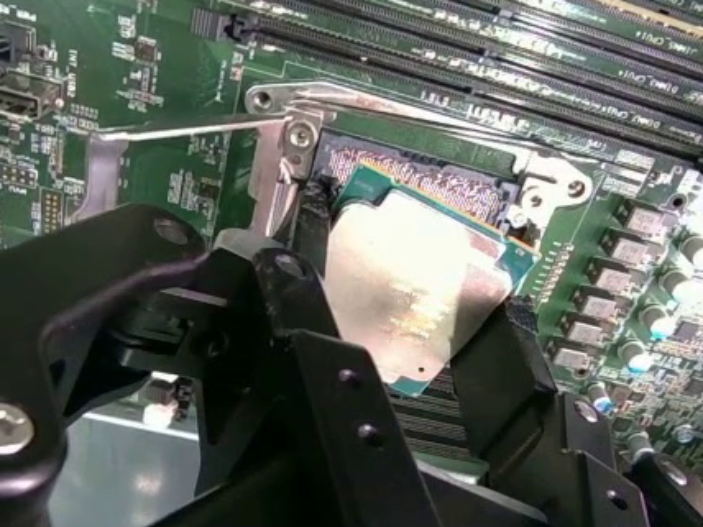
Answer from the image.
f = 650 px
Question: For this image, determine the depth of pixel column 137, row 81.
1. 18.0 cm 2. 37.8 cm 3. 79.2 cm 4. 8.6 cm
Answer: 1. 18.0 cm

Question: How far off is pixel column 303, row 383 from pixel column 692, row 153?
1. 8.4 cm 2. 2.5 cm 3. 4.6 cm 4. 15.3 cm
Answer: 4. 15.3 cm

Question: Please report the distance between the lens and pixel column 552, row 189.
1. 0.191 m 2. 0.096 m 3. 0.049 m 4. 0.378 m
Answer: 1. 0.191 m

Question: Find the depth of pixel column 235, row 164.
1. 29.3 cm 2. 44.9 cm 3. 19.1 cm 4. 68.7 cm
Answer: 3. 19.1 cm

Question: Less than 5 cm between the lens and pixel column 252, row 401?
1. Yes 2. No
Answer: 2. No

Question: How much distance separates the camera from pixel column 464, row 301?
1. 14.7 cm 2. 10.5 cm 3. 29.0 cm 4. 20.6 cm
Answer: 1. 14.7 cm

